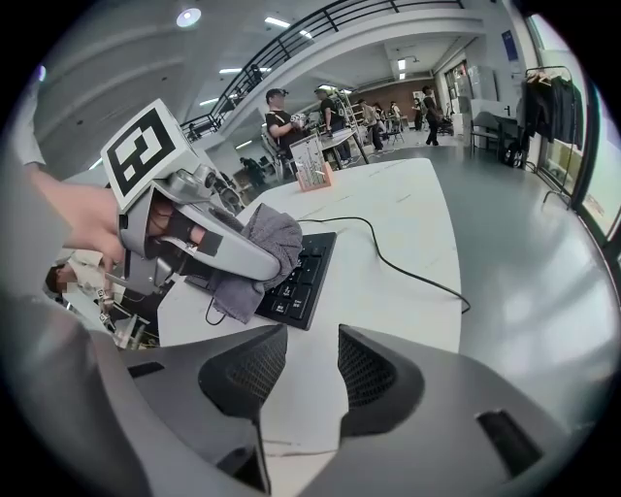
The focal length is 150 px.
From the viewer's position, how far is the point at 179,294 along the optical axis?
0.34m

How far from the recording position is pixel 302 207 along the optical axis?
0.36m

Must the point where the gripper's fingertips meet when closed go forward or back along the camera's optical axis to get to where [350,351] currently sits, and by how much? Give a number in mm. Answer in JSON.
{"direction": "back", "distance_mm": 21}

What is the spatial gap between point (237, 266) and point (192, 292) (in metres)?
0.32

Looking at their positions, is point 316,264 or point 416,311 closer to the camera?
point 416,311

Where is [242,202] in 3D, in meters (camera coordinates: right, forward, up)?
(-1.710, 3.341, 1.267)

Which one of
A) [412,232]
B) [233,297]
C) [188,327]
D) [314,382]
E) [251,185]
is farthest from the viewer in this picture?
[251,185]

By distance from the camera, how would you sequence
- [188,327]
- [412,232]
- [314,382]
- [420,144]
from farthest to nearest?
[420,144] → [188,327] → [412,232] → [314,382]

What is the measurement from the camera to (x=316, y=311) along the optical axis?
153 millimetres

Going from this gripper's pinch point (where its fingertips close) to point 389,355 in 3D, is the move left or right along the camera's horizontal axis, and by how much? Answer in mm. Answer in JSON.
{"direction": "right", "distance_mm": 45}

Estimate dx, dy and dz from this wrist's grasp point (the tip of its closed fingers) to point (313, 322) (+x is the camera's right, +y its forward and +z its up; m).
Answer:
(0.010, 0.038, -0.020)

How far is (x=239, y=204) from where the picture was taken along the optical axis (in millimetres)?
3086

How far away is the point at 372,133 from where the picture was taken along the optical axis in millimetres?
3129

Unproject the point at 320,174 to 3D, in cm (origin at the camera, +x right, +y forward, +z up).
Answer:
(2.8, 38.0, 22.1)

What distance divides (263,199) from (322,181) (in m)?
0.31

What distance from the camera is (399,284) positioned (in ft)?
0.43

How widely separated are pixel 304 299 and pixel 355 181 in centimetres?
32.7

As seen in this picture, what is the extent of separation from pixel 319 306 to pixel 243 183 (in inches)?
185.68

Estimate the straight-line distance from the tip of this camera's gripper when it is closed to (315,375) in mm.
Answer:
56

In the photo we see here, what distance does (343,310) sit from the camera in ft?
0.46

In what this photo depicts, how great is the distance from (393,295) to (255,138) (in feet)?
18.92

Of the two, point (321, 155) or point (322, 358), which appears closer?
point (322, 358)

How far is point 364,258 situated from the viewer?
17.3cm

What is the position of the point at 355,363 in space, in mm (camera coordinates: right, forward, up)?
(29, 78, -71)

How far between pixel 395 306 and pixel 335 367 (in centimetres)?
7.7

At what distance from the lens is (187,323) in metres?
0.23

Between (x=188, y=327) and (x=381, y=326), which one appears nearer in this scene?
(x=381, y=326)
